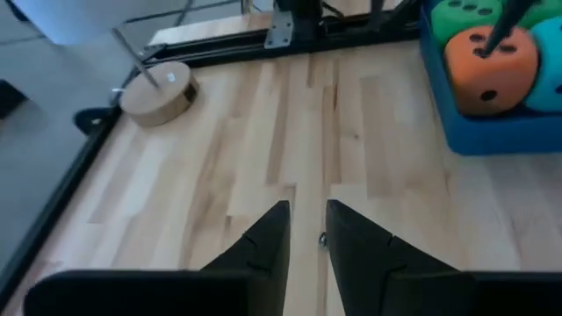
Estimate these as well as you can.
- Reading the image line by line, starting at the top like a page of text, which of the orange-red die at column 487, row 65 or the green die at column 461, row 13 comes later?
= the orange-red die
- To nest the turquoise die at column 548, row 53 onto the green die at column 461, row 13, which horizontal direction must the turquoise die at column 548, row 53 move as the camera sees it: right or left?
= left
- If the image is given a quarter turn counterclockwise, would the turquoise die at column 548, row 53 end up below or above the green die at column 461, row 13?
= above
- After mirroring the image top-to-bottom, which would appear higher, the green die at column 461, row 13 or the orange-red die at column 487, row 65?
= the orange-red die
